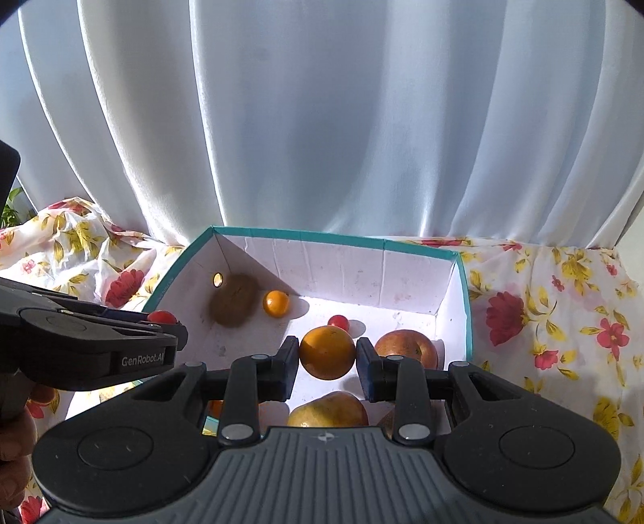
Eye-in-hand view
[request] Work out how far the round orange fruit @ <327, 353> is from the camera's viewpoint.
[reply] The range from the camera to the round orange fruit @ <327, 353> is 5.1 in.
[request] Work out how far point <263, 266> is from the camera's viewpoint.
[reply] The range from the camera to point <263, 266> is 14.6 in.
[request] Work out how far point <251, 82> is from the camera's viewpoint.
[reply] The range from the camera to point <251, 82> is 11.1 in.
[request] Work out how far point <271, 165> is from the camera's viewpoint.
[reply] The range from the camera to point <271, 165> is 14.5 in.
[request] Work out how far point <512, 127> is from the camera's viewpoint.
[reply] The range from the camera to point <512, 127> is 11.5 in.
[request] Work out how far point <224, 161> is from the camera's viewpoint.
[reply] The range from the camera to point <224, 161> is 13.9 in.
